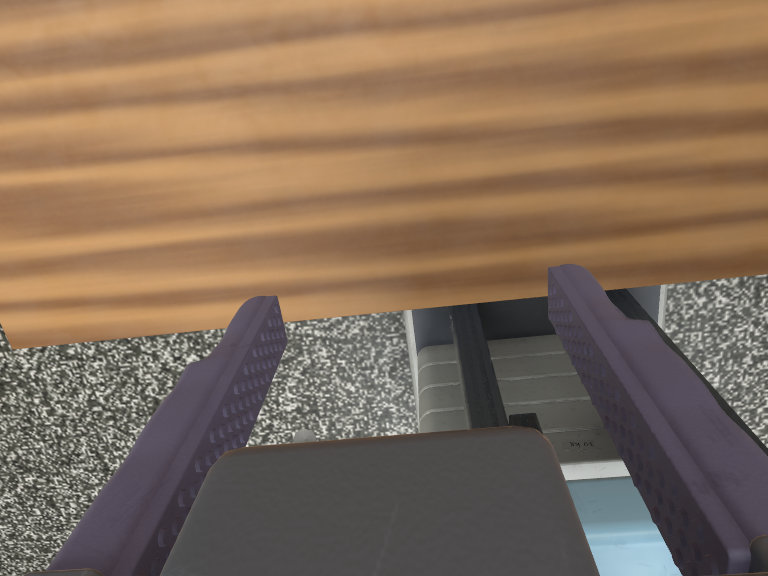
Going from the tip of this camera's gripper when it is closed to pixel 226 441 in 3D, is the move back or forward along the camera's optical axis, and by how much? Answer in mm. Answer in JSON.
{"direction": "back", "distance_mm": 51}

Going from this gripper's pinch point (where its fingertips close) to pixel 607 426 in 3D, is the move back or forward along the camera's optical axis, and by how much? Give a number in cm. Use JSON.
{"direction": "back", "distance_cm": 5.3}

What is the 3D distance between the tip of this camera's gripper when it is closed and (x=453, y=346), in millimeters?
1048

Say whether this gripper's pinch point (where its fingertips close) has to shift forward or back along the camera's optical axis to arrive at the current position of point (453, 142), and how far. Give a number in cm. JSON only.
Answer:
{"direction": "forward", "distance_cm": 24.7}

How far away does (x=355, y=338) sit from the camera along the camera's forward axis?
1473 mm

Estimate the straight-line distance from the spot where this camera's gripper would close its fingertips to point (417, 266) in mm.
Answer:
291

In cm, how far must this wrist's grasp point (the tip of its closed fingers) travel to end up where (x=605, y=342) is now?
6.3

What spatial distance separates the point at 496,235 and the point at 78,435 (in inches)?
64.65

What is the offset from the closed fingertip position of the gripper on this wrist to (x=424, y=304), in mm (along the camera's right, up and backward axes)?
(26, -9, -303)

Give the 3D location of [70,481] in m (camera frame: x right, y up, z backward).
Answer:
(-0.984, -0.607, -1.724)

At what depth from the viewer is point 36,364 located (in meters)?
1.549

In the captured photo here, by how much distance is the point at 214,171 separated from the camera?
1.417ft

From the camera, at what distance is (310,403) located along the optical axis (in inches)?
61.64

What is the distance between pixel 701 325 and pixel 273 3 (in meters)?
1.400

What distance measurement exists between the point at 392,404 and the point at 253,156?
3.990 ft

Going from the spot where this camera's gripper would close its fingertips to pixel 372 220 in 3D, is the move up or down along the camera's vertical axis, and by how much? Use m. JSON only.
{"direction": "up", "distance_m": 0.060}

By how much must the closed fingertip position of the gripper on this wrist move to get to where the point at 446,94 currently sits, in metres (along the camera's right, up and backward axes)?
(0.037, 0.147, -0.233)

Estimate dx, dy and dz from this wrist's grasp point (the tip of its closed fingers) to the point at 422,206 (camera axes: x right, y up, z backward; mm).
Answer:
(22, 70, -268)

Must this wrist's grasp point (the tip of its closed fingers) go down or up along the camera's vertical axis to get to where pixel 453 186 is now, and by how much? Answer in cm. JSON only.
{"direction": "up", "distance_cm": 8.5}

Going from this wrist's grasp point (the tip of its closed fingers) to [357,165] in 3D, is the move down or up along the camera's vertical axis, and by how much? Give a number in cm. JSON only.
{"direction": "up", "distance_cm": 10.0}
